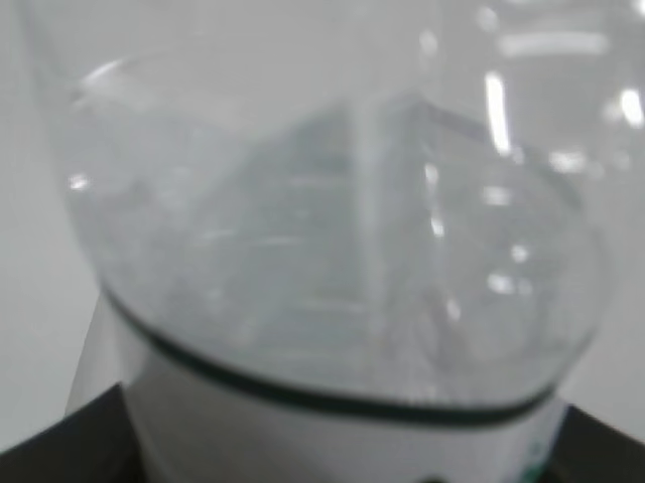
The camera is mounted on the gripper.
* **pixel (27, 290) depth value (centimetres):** 37.8
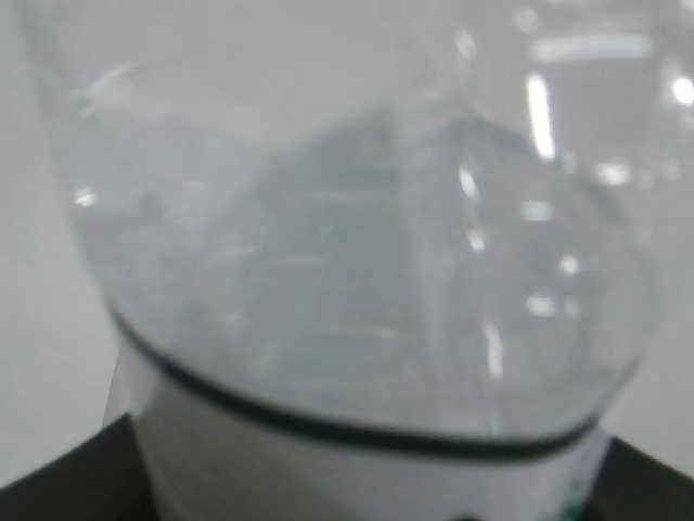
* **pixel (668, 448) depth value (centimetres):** 29.6
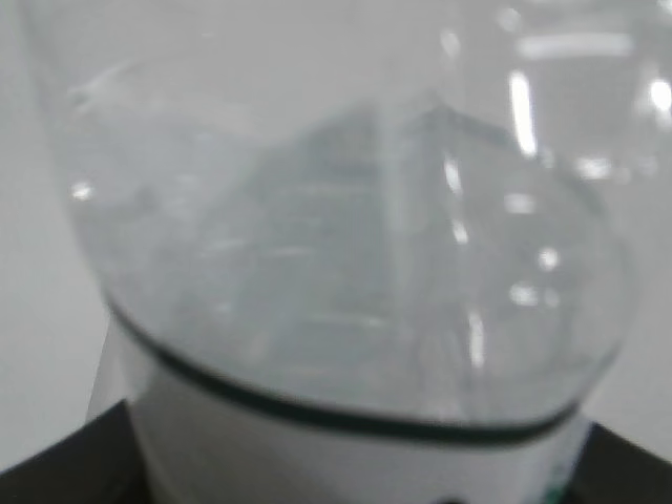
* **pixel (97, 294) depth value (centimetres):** 43.0
